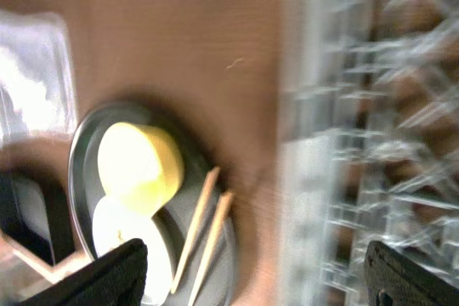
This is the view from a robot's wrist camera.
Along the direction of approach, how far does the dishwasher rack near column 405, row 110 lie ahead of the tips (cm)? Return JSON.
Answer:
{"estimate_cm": 14.0}
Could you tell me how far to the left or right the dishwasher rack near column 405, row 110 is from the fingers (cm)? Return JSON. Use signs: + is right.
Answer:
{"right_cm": 11.8}
